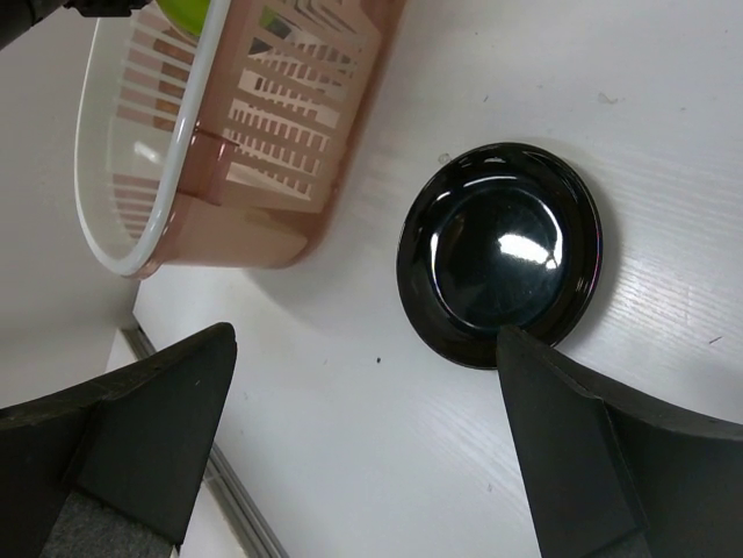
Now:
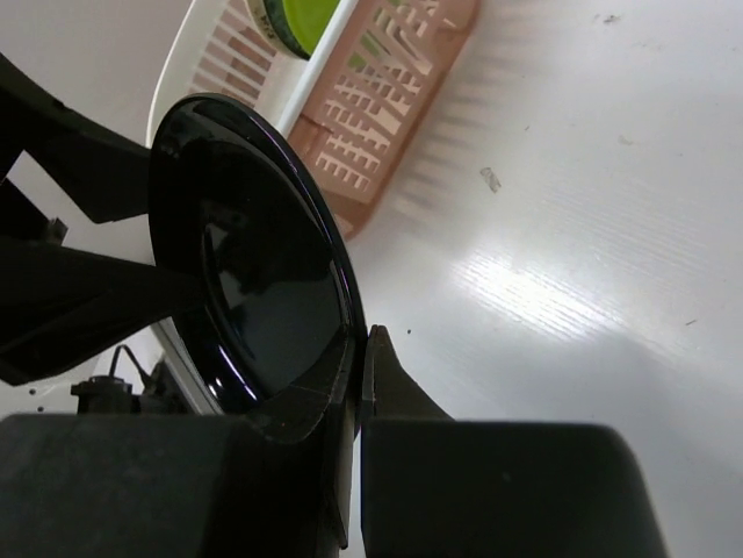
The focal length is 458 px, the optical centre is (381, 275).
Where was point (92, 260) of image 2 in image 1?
moved
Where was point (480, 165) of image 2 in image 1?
[438, 152]
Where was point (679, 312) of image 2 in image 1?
[701, 326]
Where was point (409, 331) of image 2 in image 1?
[378, 360]
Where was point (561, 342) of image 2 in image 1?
hidden
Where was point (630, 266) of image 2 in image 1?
[630, 267]
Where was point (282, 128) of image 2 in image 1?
[175, 147]
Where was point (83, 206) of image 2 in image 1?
out of view
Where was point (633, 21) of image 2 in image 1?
out of view
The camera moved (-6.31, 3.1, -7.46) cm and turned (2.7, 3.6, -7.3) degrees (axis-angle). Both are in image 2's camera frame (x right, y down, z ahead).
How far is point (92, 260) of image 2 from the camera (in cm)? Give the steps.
Same point in image 1: it moved, so can't triangulate
Depth ~ 17.7 cm
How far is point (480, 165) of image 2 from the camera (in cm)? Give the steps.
Same point in image 1: (438, 152)
Lens distortion: small
Without the rotation = (438, 152) rotated by (-2.7, -3.6, 7.3) degrees = (422, 182)
Disparity in x = 422 - 480 = -58 px
Pixels from centre = 422 - 381 = 41 px
Depth = (focal length * move right - pixels from centre * move ahead) / disparity = (458 * (-6.31) - 41 * (-7.46)) / (-58) = (-2889.98 - (-305.86)) / (-58) = -2584.12 / (-58) = 44.6 cm
